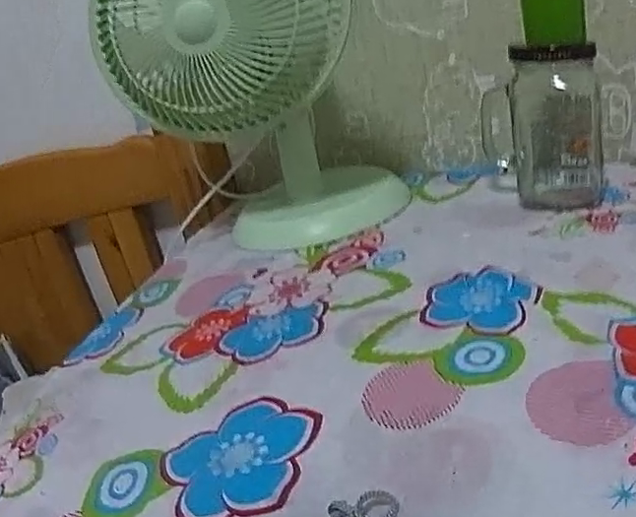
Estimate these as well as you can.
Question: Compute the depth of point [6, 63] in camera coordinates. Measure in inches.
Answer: 30.7 inches

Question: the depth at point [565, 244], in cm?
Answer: 42.5 centimetres

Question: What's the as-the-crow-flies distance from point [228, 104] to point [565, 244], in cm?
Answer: 27.9 centimetres

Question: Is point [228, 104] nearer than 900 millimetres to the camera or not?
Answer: yes

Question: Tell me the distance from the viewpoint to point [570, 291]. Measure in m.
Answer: 0.361 metres

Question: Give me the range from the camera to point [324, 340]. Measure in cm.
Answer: 38.2 centimetres

